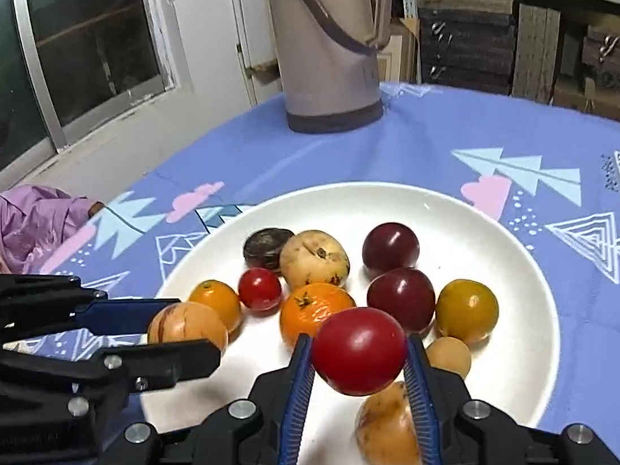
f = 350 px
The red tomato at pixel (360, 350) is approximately 0.029 m in width.
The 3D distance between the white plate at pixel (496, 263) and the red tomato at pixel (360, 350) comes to 0.157 m.
